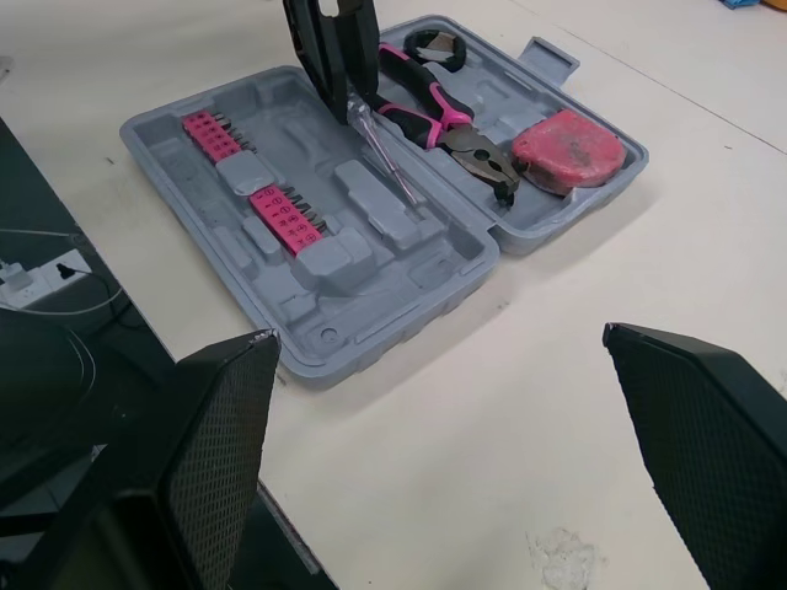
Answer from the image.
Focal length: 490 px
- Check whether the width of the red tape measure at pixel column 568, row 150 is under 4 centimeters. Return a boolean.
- false
